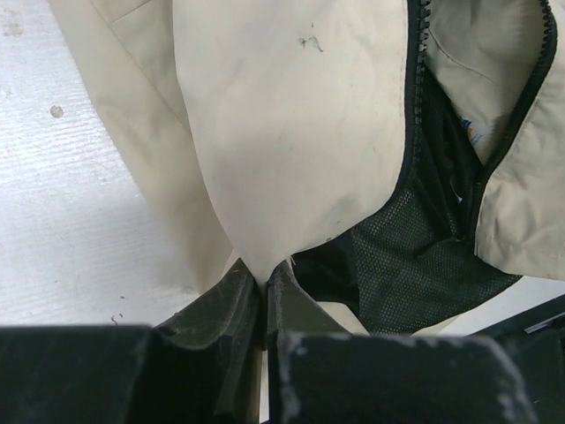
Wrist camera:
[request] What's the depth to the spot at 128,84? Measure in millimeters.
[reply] 227 mm.
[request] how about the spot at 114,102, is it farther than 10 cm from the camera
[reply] Yes.
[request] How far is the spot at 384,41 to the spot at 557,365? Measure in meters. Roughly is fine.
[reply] 0.42 m.
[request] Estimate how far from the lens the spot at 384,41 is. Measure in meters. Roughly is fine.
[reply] 0.12 m.
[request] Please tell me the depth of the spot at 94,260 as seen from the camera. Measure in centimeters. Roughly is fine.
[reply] 23 cm.
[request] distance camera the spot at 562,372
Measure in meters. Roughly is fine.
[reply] 0.39 m.
